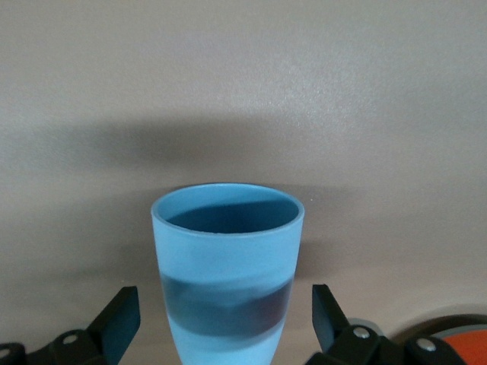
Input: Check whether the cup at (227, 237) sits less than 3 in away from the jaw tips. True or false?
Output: True
